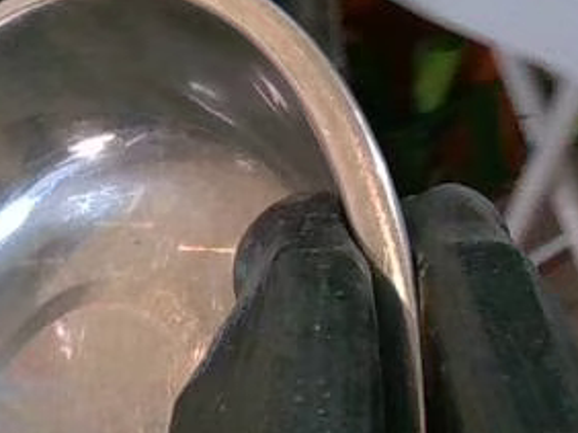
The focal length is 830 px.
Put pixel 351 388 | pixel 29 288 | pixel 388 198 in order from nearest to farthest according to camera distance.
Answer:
1. pixel 351 388
2. pixel 388 198
3. pixel 29 288

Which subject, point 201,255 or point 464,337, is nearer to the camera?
point 464,337

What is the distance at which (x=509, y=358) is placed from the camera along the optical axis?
0.066 meters

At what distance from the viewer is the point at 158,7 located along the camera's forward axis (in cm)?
12.7

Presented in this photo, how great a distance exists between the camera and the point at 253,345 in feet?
0.223

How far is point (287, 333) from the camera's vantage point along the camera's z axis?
67 millimetres

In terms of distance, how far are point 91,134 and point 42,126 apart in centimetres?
1.2

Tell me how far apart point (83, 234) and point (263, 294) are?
0.338ft

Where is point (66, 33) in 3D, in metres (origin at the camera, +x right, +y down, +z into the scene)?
(-0.040, -0.033, 0.149)

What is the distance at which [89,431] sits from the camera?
0.500 ft

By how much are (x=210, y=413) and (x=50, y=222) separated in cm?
11.8

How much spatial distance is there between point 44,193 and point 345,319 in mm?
120

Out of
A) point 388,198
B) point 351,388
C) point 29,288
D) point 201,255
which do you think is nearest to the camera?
point 351,388

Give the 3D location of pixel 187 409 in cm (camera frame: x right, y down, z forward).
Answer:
(-0.8, 1.5, 6.8)

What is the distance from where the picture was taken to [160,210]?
155 millimetres

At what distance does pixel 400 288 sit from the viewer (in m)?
0.079

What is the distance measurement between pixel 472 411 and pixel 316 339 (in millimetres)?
13

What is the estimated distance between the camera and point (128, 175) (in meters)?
0.162

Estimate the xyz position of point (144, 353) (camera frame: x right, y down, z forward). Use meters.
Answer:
(-0.025, 0.024, 0.149)

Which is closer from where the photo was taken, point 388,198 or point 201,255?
point 388,198

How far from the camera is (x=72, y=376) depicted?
0.161 metres

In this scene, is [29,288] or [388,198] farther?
[29,288]
